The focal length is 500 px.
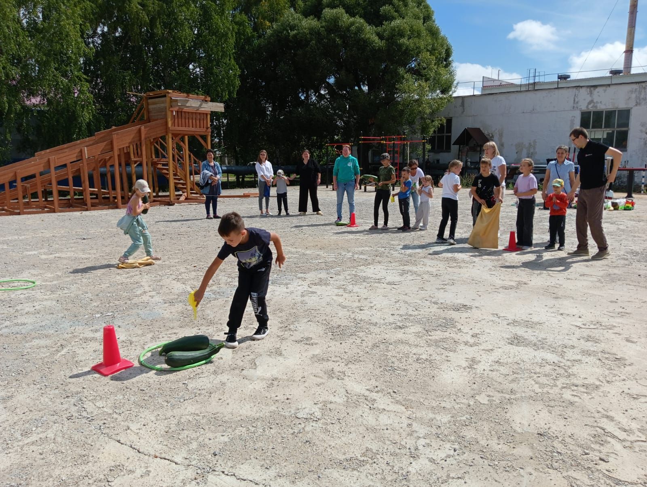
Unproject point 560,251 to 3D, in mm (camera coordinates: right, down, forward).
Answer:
(4118, 144, 8781)

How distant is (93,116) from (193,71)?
20.8 ft

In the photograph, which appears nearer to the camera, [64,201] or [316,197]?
[316,197]

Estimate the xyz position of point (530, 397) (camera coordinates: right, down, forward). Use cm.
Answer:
(147, 109, 358)

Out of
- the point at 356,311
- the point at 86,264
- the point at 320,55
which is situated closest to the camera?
the point at 356,311

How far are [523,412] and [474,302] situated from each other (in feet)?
8.27

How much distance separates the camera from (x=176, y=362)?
4.05 meters

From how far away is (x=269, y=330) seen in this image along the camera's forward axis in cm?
497

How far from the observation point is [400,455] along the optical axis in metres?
2.95

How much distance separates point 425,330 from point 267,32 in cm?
2942

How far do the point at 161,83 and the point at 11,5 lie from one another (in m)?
8.13

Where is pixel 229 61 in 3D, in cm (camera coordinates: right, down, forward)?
(-498, -961, 2662)

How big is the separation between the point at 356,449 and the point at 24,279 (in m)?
6.03

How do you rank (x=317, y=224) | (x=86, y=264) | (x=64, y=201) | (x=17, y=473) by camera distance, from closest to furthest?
(x=17, y=473) → (x=86, y=264) → (x=317, y=224) → (x=64, y=201)

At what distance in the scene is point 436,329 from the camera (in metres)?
4.98

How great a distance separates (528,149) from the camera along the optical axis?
30.7 metres

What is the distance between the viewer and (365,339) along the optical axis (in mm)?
4734

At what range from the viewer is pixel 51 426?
10.7 ft

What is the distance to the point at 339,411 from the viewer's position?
11.3ft

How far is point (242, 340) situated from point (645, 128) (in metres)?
29.7

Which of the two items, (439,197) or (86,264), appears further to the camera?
(439,197)

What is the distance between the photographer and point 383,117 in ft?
94.1
